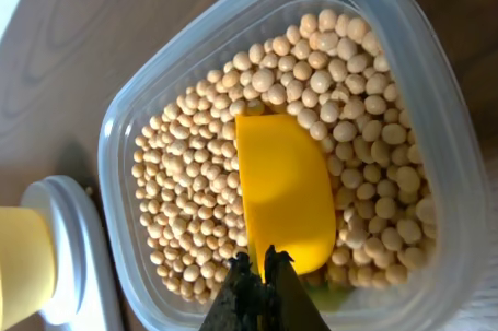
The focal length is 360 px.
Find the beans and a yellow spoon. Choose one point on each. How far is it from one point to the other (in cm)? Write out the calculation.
Beans: pixel (180, 184), depth ≈ 16.9 cm
Yellow spoon: pixel (282, 201), depth ≈ 11.5 cm
Offset in the image plane ≈ 4.4 cm
Depth offset = 16.9 - 11.5 = 5.4 cm
Distance = sqrt(offset in the image plane^2 + depth offset^2) = sqrt(4.4^2 + 5.4^2) = 7.0 cm
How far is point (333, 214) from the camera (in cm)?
11.8
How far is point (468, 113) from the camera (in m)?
0.137
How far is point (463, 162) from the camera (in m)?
0.080
